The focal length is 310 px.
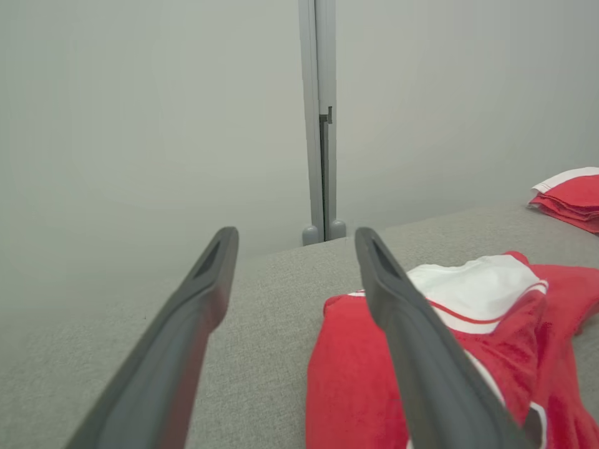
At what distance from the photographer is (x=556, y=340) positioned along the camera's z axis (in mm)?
176

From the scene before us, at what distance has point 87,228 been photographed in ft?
1.856

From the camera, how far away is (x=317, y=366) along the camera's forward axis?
193 mm

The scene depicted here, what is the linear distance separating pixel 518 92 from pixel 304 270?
71.5 centimetres

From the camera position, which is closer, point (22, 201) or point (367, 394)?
point (367, 394)

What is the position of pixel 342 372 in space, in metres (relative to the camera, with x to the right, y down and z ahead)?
(0.026, 0.089, 0.183)

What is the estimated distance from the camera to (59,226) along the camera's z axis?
1.807 feet

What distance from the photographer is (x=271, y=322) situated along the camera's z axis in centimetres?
27.1

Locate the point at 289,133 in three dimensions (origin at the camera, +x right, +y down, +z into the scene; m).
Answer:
(-0.017, -0.177, 0.591)

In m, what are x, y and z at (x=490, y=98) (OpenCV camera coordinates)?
(0.441, -0.290, 0.675)

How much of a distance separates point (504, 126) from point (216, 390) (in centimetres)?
82.9

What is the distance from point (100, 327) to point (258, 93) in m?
0.436

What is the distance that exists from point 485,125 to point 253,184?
56.3cm

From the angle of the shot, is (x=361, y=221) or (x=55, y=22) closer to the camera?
(x=55, y=22)

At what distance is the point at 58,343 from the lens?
280mm

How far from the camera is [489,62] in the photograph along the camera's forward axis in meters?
0.636

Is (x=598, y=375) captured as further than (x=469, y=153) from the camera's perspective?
No

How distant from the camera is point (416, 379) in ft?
0.199

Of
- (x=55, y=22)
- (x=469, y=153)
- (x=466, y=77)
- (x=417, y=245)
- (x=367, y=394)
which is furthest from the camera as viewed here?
(x=469, y=153)

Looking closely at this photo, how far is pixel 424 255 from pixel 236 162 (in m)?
0.389

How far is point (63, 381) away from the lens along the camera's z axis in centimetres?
23.7

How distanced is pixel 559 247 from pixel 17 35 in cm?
77.5

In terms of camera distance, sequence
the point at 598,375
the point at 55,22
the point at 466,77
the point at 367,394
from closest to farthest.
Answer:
the point at 367,394
the point at 598,375
the point at 55,22
the point at 466,77
